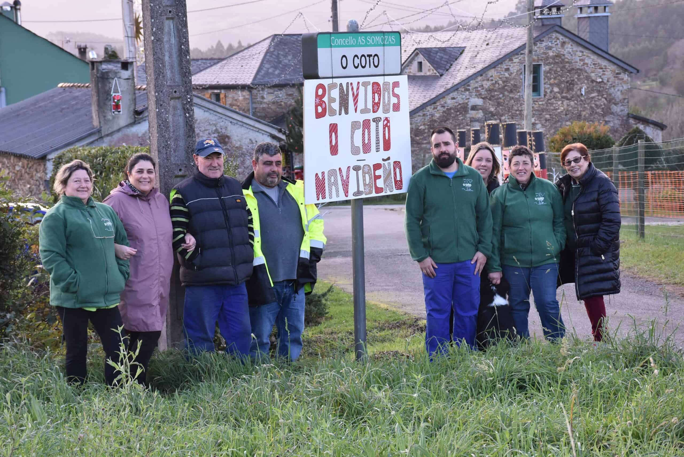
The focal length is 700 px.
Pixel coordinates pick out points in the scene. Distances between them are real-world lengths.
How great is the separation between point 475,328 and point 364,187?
1614 mm

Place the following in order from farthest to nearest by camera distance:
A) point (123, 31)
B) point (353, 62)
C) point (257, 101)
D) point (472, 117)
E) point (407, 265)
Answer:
point (257, 101) → point (472, 117) → point (123, 31) → point (407, 265) → point (353, 62)

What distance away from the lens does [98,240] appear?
4621mm

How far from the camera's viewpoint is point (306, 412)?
3.72 meters

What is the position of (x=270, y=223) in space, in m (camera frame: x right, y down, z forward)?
(-0.56, -0.04, 5.46)

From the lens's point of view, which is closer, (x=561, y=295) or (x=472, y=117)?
(x=561, y=295)

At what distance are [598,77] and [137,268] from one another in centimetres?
3267

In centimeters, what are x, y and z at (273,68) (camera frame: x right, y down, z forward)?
(-412, -960, 4197)

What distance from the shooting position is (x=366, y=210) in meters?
24.9

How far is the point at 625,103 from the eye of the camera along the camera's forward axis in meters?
34.2

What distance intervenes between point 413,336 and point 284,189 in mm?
2021

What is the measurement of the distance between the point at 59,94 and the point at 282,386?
1132 inches

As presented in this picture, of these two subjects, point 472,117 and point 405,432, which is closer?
point 405,432

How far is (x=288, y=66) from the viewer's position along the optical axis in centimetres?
4309

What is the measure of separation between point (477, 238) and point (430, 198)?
1.65 feet

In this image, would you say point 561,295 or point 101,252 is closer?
point 101,252

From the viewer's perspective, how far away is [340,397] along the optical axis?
13.1ft

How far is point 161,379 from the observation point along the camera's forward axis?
4922mm

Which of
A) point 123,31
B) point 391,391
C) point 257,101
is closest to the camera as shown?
point 391,391

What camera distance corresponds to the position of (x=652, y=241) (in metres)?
12.8

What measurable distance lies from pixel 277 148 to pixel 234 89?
118 ft

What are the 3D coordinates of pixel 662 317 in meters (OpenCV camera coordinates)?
(3.61, 1.01, 7.87)

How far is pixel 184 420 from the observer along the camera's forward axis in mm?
3771
